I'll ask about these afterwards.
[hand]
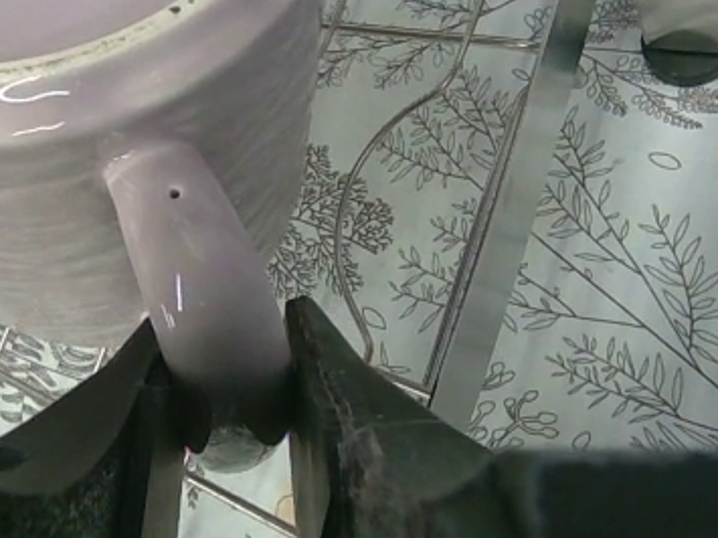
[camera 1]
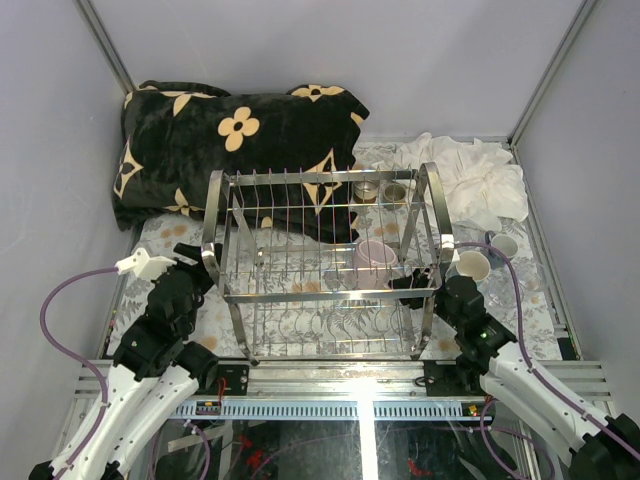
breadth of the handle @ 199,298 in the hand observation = 17 mm.
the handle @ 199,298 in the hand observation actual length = 44 mm.
